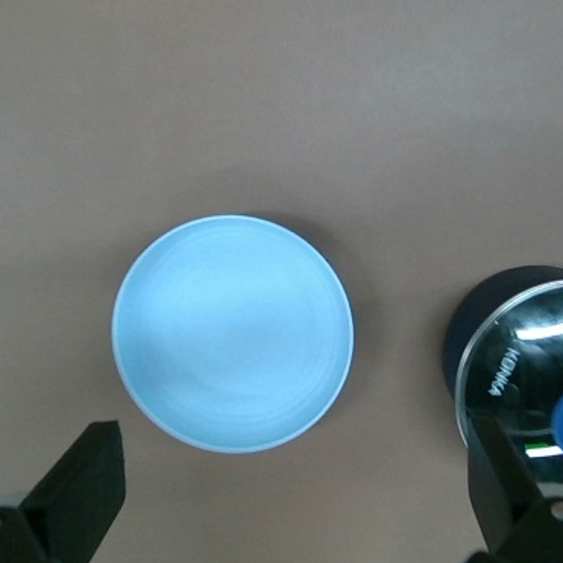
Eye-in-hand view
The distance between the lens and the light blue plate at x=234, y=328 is 49.8 centimetres.
